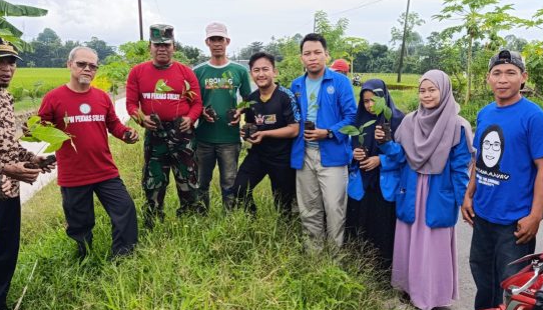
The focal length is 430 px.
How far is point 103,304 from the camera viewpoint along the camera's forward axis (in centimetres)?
277

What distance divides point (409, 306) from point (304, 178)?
1286mm

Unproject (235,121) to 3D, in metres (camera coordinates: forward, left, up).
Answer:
(3.79, 0.31, 0.30)

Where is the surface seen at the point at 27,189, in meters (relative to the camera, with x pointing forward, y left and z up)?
(7.72, 4.36, -0.61)

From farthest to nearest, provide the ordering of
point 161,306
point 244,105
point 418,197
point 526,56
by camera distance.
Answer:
1. point 526,56
2. point 244,105
3. point 418,197
4. point 161,306

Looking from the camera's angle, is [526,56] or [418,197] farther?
[526,56]

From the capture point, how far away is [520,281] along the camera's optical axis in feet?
6.29

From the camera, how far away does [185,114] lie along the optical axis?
12.5ft

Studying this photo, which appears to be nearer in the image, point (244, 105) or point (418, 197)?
point (418, 197)

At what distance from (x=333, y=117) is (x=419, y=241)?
3.91ft

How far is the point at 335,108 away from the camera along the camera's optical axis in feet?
11.8

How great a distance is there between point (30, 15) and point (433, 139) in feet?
14.1

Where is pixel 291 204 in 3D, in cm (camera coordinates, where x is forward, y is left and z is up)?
(401, -18, -46)

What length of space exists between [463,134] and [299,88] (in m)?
1.40

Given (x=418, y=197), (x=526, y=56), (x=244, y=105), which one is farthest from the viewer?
(x=526, y=56)

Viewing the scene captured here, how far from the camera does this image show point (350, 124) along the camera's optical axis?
3534 millimetres

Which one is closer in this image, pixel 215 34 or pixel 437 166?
pixel 437 166

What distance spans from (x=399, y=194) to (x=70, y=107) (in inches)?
103

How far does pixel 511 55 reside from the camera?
2636mm

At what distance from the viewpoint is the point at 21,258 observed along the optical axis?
3876 mm

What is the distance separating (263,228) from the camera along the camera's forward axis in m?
3.68

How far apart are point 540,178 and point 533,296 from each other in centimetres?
101

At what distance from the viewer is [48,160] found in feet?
9.41
